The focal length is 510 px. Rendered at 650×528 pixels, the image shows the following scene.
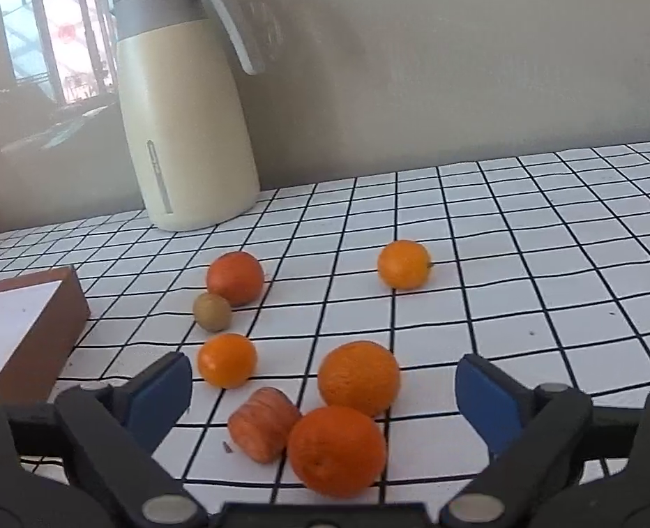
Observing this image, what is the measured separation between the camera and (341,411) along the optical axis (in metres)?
0.20

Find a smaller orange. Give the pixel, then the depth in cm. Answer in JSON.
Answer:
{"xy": [227, 359], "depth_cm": 27.9}

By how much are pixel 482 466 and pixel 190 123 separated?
16.72 inches

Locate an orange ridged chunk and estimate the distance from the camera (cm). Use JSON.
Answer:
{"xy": [265, 424], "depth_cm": 22.5}

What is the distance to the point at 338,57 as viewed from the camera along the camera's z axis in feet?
1.88

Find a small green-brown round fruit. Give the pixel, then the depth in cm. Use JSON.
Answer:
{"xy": [210, 312], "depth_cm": 33.9}

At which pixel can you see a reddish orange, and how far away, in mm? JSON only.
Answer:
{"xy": [235, 279], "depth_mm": 361}

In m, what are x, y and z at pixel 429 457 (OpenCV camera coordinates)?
(0.046, 0.085, 0.215)

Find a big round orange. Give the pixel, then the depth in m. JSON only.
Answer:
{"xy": [336, 450], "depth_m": 0.191}

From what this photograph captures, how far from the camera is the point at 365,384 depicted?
0.23 meters

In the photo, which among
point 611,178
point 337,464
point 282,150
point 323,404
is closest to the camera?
point 337,464

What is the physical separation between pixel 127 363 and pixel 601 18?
1.968 feet

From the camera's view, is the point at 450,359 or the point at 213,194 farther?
the point at 213,194

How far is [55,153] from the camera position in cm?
68.2

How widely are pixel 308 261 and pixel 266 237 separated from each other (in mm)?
81

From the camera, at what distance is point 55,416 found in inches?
3.20

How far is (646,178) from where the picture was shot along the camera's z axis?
1.422 ft

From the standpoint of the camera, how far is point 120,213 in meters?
0.70

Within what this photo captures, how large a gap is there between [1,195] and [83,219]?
0.656 ft

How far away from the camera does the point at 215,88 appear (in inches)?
19.86

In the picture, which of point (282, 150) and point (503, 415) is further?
point (282, 150)

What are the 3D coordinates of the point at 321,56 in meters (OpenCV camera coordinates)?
(-0.004, -0.241, 0.575)
